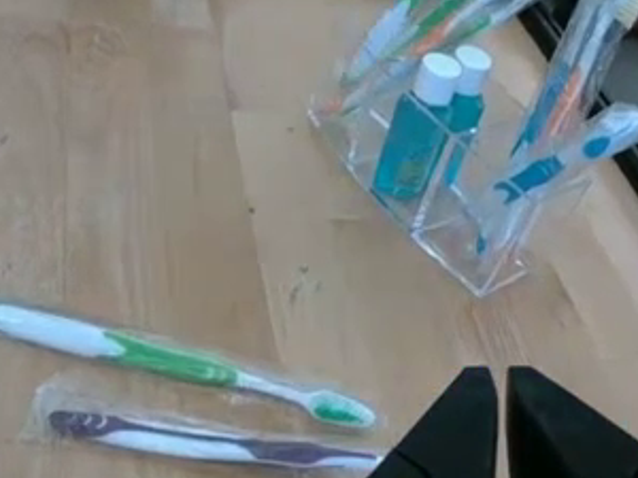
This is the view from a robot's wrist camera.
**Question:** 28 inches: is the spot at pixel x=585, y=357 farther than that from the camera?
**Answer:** no

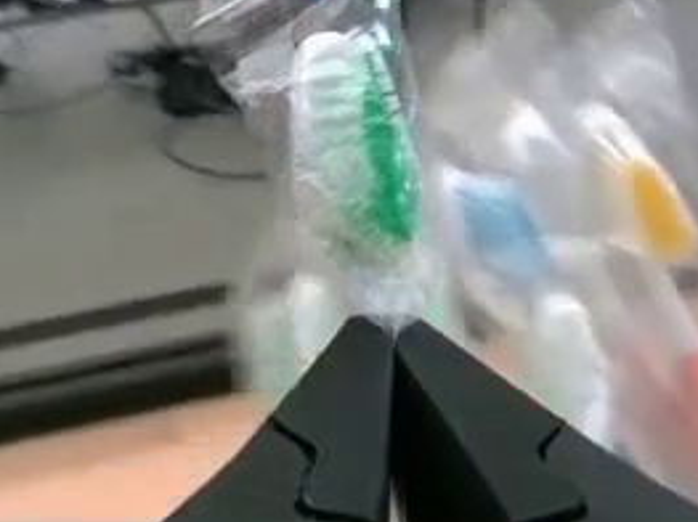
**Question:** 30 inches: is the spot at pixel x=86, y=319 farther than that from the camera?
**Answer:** yes

